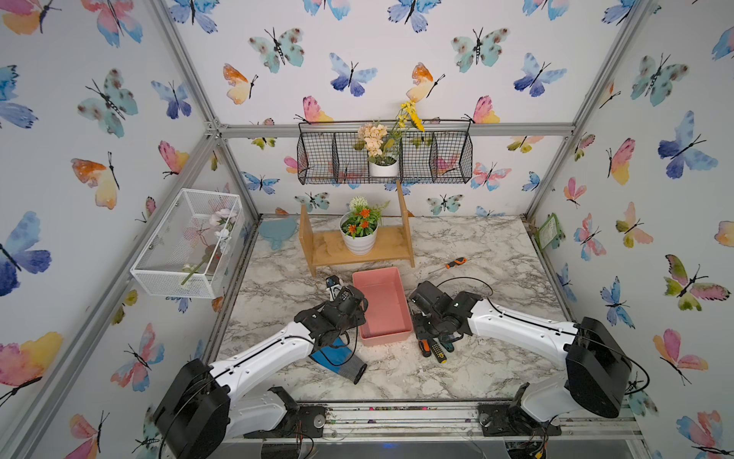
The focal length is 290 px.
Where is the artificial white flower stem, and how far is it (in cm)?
(221, 219), 78.2 cm
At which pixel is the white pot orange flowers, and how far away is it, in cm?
(359, 225), 90.1 cm
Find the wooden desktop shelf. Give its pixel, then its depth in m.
(323, 247), 1.035 m
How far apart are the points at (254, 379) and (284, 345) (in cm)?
7.1
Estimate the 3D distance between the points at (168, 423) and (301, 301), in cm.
56.3
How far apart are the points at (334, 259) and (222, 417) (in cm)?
63.1
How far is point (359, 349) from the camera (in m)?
0.88
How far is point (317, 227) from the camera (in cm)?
120.2
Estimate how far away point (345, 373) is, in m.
0.80
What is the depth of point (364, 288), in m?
1.00
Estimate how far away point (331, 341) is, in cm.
61.6
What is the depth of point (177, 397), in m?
0.42
